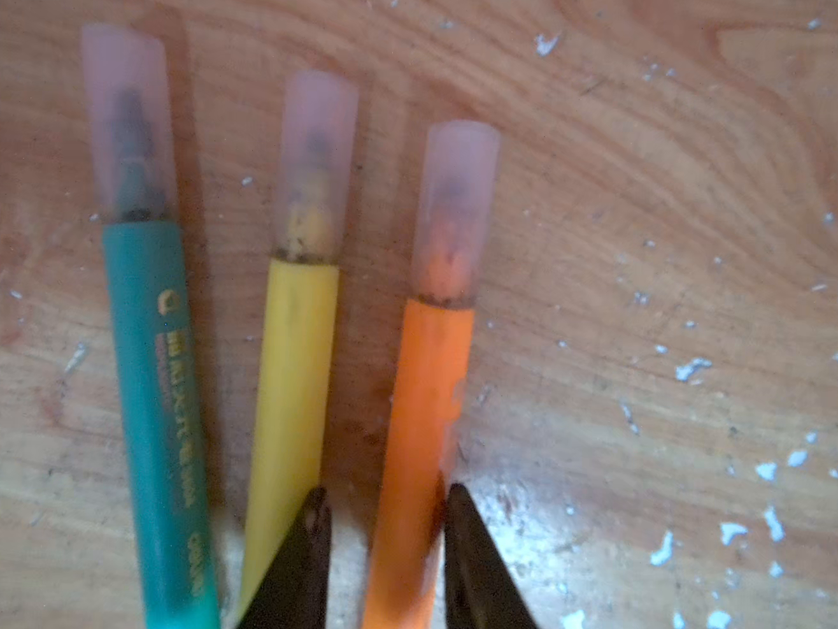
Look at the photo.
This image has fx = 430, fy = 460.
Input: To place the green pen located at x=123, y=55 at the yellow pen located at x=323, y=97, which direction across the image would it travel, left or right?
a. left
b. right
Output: b
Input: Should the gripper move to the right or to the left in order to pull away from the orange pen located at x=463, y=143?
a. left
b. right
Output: a
